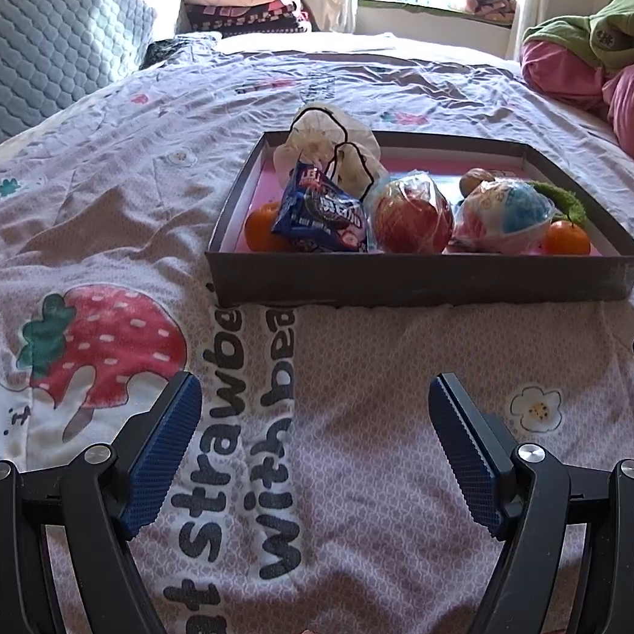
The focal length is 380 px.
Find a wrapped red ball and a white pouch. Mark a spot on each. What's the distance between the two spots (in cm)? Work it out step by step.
Wrapped red ball: at (413, 220), depth ≈ 19.9 cm
White pouch: at (331, 148), depth ≈ 28.2 cm
Difference across the image ≈ 8.2 cm
Depth difference = 28.2 - 19.9 = 8.3 cm
Straight-line distance = sqrt(difference across the image^2 + depth difference^2) = sqrt(8.2^2 + 8.3^2) = 11.7 cm
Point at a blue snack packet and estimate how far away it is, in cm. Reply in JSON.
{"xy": [319, 214], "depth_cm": 20.2}
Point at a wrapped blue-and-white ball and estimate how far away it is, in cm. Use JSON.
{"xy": [504, 214], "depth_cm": 20.7}
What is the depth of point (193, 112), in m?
0.494
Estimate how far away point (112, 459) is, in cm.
6.7
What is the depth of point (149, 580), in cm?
9.7
